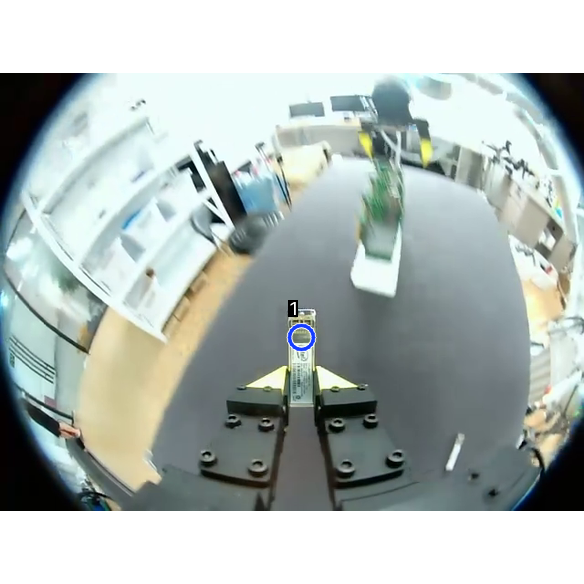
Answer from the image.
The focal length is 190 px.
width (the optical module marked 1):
0.016 metres
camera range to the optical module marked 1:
0.113 metres
